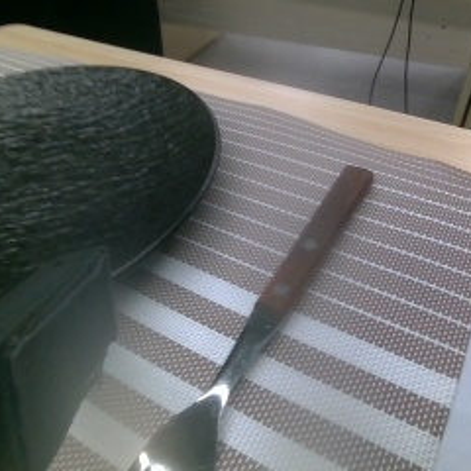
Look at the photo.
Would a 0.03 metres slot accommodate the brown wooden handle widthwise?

Yes.

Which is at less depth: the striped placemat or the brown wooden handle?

The striped placemat.

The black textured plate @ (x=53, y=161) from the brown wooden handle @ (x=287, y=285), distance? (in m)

Around 0.154 metres.

